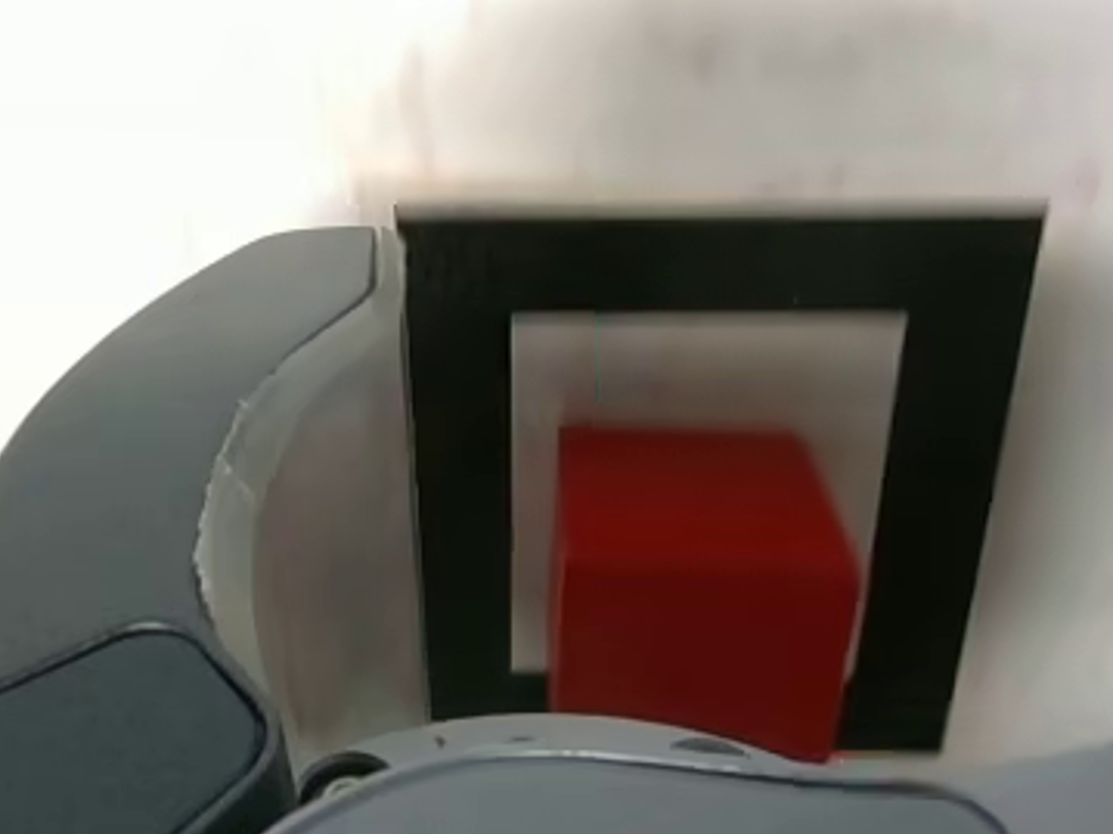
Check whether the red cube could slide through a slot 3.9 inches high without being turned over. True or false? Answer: true
